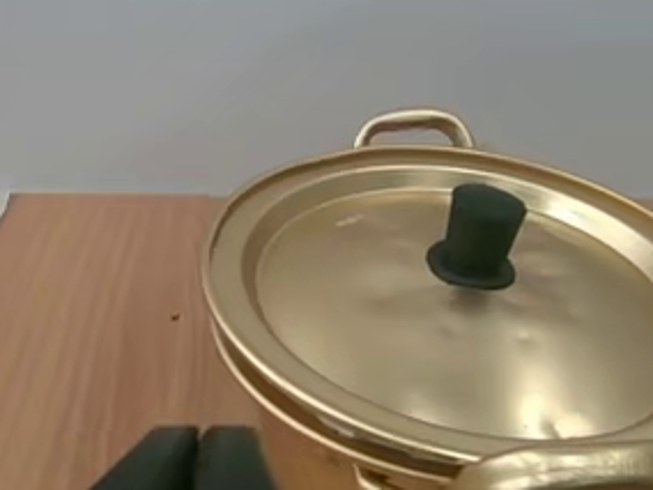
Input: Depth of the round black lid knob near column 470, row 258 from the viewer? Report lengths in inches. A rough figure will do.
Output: ~11 in
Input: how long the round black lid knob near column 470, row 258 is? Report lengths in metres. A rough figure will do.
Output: ~0.03 m
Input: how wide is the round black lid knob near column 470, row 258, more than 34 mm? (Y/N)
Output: N
